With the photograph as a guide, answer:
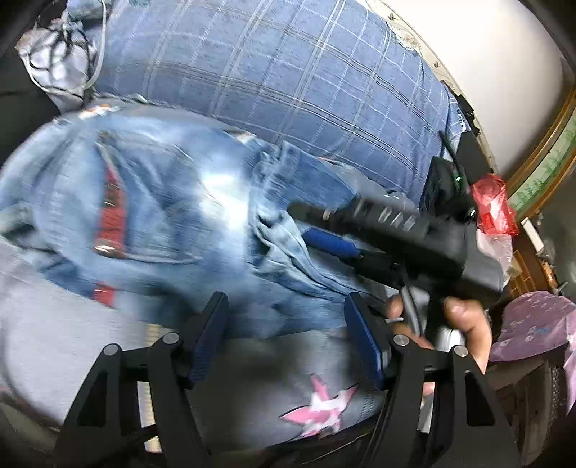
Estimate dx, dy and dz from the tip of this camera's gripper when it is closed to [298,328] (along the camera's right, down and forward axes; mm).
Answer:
(11, 48, 56)

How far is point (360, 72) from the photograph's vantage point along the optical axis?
1.240 feet

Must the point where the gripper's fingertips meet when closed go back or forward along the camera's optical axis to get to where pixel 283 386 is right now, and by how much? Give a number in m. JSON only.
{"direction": "forward", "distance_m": 0.026}

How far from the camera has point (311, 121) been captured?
424 mm

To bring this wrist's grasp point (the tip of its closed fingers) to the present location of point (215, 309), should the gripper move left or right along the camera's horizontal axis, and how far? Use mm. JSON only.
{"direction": "left", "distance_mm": 32}

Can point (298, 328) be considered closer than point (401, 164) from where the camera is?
Yes

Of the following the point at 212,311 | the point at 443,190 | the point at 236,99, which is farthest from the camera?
the point at 236,99

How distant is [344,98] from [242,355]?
50.1 cm

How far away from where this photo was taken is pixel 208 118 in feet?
1.213

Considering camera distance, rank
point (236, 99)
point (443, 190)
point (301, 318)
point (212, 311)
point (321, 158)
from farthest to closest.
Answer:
point (321, 158)
point (236, 99)
point (301, 318)
point (443, 190)
point (212, 311)

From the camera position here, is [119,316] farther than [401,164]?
No

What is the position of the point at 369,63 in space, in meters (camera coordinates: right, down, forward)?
(0.193, -0.404, 0.367)

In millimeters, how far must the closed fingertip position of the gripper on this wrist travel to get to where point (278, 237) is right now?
55

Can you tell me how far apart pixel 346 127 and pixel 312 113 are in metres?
0.090

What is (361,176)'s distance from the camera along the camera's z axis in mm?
515

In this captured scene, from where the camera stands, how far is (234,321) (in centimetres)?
16.0

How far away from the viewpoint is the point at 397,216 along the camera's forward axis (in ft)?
0.346

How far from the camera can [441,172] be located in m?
0.120

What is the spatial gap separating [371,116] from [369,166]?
0.437 feet

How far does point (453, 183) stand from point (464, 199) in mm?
15

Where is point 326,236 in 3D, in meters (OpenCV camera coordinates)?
(0.034, 0.000, 0.184)

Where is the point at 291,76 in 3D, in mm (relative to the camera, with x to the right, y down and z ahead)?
(11, -320, 355)

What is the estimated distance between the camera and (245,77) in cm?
33.6

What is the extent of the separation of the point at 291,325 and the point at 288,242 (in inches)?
2.92

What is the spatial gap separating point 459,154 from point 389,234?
2.850 ft

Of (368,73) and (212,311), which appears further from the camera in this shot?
(368,73)

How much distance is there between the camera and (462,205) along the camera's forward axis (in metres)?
0.107
